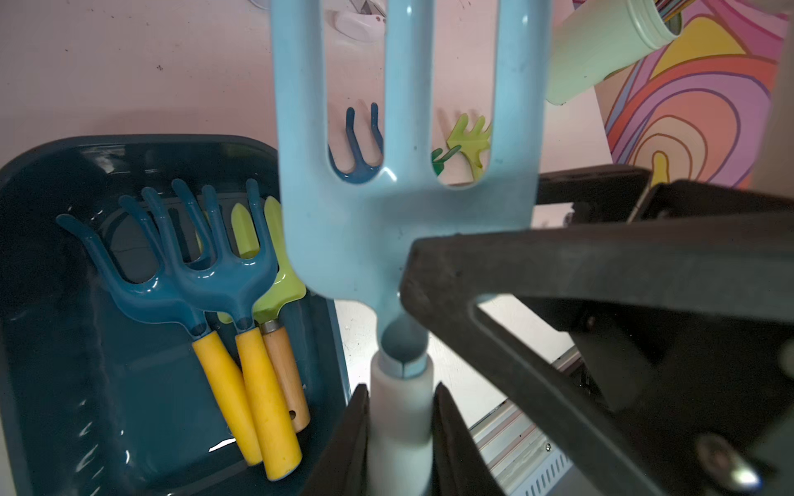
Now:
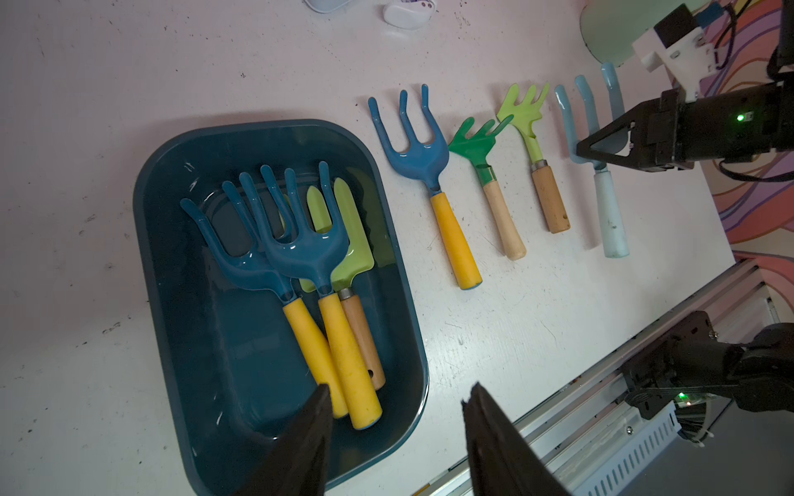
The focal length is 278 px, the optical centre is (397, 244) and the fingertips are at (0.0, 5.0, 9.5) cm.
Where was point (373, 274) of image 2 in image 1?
[304, 303]
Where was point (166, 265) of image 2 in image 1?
[31, 293]
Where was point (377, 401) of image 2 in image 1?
[297, 446]
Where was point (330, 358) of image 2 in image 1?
[246, 401]
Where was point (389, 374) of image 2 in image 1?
[316, 408]
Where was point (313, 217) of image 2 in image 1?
[237, 239]
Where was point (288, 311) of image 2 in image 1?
[199, 347]
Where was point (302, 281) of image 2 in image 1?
[218, 312]
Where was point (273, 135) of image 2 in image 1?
[191, 147]
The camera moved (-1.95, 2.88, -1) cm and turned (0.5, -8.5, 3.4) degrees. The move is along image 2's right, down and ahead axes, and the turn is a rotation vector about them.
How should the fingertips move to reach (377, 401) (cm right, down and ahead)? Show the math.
Match in image 1: (297, 446)
Lens distortion: small
Without the rotation = (297, 446) rotated by (-0.5, 8.5, -3.4) degrees = (353, 446)
Parallax in y = 446 − 401 = 45 px
Pixels from centre = 446 − 244 = 202 px
Depth = (focal length × move down − pixels from centre × move ahead) ÷ parallax = (278 × 2.88 − 202 × (-1)) ÷ 45 = (800.64 − (-202)) ÷ 45 = 1002.64 ÷ 45 = 22.3 cm
Right of the camera ≈ -1.6 cm
Down from the camera ≈ 11.9 cm
Offset = (right, down, depth) − fingertips = (-1.6, 11.9, 22.3) − (0.0, 5.0, 9.5) = (-1.6, 6.9, 12.8) cm
Between the fingers? no
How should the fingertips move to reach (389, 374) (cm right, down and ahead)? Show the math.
Match in image 1: (316, 408)
Lens distortion: small
Without the rotation = (316, 408) rotated by (-0.5, 8.5, -3.4) degrees = (368, 410)
Parallax in y = 410 − 374 = 36 px
Pixels from centre = 410 − 244 = 166 px
Depth = (focal length × move down − pixels from centre × move ahead) ÷ parallax = (278 × 2.88 − 166 × (-1)) ÷ 36 = (800.64 − (-166)) ÷ 36 = 966.64 ÷ 36 = 26.9 cm
Right of the camera ≈ -0.7 cm
Down from the camera ≈ 11.8 cm
Offset = (right, down, depth) − fingertips = (-0.7, 11.8, 26.9) − (0.0, 5.0, 9.5) = (-0.7, 6.8, 17.4) cm
Between the fingers? no
